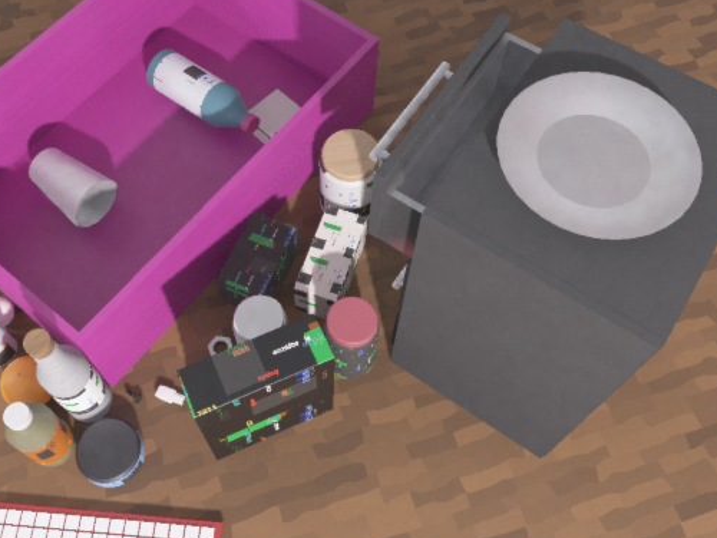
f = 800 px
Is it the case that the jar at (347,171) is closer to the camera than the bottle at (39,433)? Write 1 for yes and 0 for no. 0
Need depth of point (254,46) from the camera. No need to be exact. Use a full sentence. The distance between the camera and point (254,46) comes out to 135 centimetres.
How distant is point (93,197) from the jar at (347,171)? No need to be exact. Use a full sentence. The jar at (347,171) and point (93,197) sit about 41 centimetres from each other.
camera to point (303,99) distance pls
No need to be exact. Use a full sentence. Point (303,99) appears at a camera distance of 131 centimetres.
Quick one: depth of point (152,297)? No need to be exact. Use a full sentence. Point (152,297) has a depth from the camera of 103 centimetres.
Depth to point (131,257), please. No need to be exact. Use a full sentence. Point (131,257) sits 117 centimetres from the camera.
